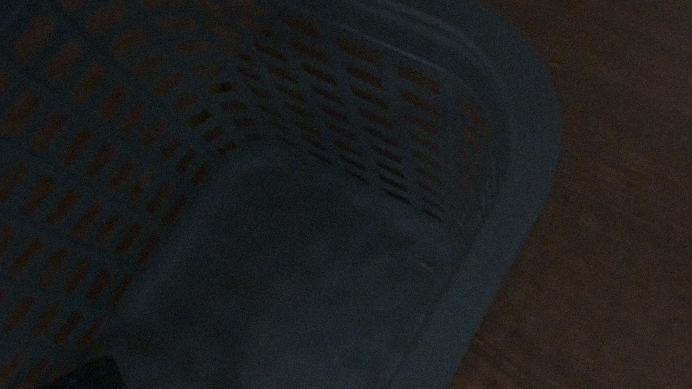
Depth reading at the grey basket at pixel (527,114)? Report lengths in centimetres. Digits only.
21.3

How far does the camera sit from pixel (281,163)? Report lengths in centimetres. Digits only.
53.4

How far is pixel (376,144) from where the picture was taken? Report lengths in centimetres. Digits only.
39.8

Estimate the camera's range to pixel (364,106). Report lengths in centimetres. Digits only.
34.4

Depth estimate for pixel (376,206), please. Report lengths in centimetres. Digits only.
49.8

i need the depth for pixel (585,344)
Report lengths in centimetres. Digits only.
44.9

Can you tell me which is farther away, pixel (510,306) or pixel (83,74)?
pixel (510,306)

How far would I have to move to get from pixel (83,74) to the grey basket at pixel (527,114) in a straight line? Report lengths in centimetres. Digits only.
28.1

